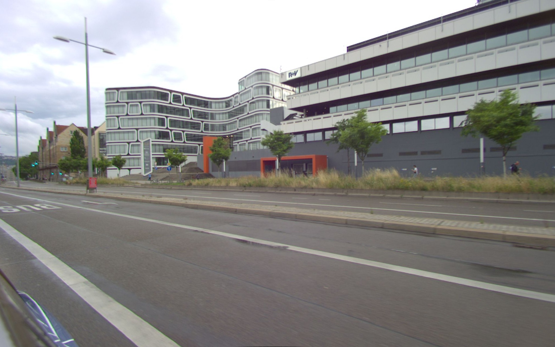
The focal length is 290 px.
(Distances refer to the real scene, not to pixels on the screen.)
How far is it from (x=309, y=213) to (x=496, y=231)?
4680 millimetres

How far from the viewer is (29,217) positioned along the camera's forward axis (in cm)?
1087

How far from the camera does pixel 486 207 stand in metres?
12.4

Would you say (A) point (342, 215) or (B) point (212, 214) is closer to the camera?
(A) point (342, 215)

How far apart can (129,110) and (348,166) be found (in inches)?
2500

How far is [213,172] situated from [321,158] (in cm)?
3041

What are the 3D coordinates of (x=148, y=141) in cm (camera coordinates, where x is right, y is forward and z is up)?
(-2998, 6911, 719)

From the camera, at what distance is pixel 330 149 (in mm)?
46020

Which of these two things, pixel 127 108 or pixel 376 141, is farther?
pixel 127 108

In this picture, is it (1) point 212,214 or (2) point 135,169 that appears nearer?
(1) point 212,214

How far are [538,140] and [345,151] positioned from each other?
21.8 metres

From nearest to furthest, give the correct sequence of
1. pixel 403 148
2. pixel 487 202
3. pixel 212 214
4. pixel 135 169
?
1. pixel 212 214
2. pixel 487 202
3. pixel 403 148
4. pixel 135 169

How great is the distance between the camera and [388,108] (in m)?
38.3

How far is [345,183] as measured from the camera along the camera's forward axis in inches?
864

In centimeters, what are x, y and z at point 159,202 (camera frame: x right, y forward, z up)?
(-602, 1531, -155)

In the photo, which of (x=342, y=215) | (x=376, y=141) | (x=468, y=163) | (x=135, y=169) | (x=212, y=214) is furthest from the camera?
(x=135, y=169)

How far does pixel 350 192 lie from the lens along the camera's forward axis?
21.0 m

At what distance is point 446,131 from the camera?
35.4 metres

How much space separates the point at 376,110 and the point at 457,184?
24.2m

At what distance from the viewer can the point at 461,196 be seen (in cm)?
1627

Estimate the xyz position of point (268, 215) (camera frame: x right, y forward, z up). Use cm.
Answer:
(-15, 1012, -148)

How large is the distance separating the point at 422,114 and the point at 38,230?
38285 mm

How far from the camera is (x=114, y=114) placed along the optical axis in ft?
259
